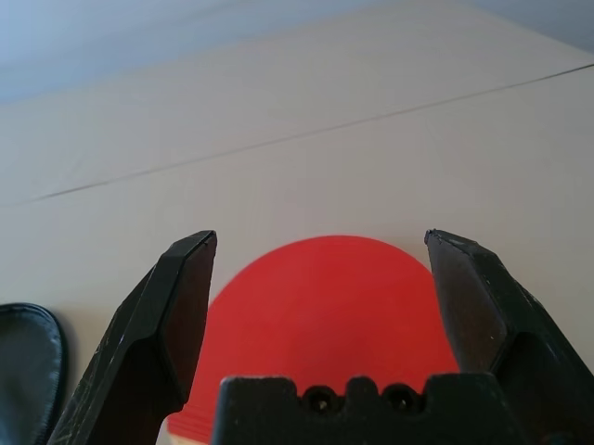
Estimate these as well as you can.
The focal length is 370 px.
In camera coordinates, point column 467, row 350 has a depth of 3.7 in.
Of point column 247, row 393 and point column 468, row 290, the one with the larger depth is point column 468, row 290.
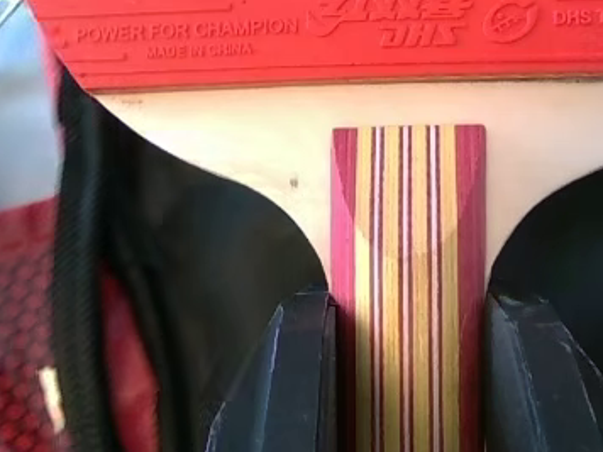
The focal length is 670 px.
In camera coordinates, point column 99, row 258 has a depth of 6.3 in.
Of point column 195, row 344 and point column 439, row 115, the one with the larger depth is point column 195, row 344.
